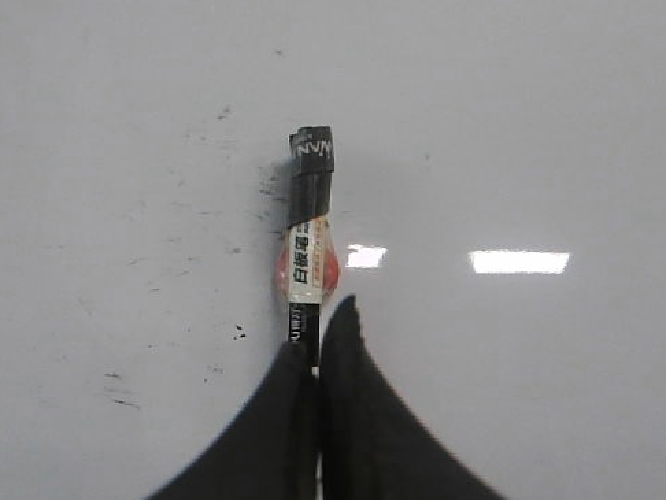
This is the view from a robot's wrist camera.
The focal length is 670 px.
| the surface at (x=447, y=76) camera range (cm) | 33.9 |
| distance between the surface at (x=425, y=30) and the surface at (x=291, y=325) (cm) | 16.4 |
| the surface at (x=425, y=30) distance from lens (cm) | 34.0 |
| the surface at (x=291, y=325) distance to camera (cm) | 29.7 |
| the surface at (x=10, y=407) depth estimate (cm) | 31.7 |
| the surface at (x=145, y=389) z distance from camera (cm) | 32.0 |
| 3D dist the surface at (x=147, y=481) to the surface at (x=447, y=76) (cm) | 24.5 |
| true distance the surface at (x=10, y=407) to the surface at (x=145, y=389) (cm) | 6.3 |
